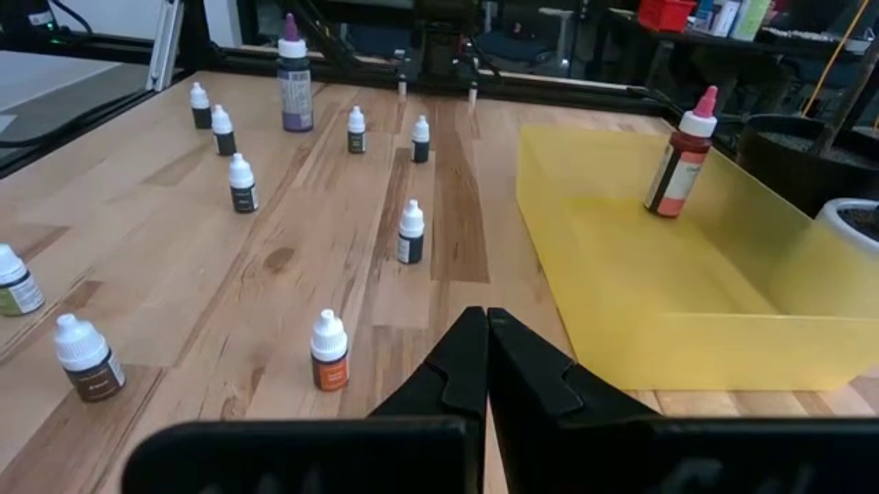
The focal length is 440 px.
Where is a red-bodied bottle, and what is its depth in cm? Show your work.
Position in the image: (688, 148)
Edge pixels: (657, 214), (716, 87)
Size in the image = sqrt((716 - 657)^2 + (214 - 87)^2) = 140 px
Actual size ≈ 12.5 cm
Depth = focal length * actual size / size in the image = 440 * 12.5 / 140 = 39.3 cm
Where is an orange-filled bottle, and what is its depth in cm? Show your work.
Position in the image: (327, 336)
Edge pixels: (311, 350), (346, 349)
Size in the image = sqrt((346 - 311)^2 + (350 - 349)^2) = 35 px
Actual size ≈ 1.8 cm
Depth = focal length * actual size / size in the image = 440 * 1.8 / 35 = 22.6 cm
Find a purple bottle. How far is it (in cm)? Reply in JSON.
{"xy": [294, 74], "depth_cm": 48.5}
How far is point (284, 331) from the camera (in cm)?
27.1
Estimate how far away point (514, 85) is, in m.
0.727
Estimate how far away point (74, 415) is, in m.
0.215
